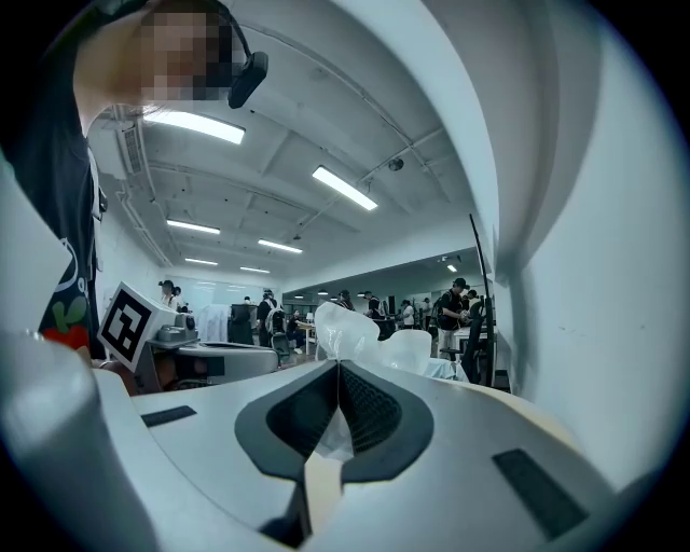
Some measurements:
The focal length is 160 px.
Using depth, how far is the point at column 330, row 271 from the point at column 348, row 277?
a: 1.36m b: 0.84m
b
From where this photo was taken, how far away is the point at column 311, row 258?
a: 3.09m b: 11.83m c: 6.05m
c
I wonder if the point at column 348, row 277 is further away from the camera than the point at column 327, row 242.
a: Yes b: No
b
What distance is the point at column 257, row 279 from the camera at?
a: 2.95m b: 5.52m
b
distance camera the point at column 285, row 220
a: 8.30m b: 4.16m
b
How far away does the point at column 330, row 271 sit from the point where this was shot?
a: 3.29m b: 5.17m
b
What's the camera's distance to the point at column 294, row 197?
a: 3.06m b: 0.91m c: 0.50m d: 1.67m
a
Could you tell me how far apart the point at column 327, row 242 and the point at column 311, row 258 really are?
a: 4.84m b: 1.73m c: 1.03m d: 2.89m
c
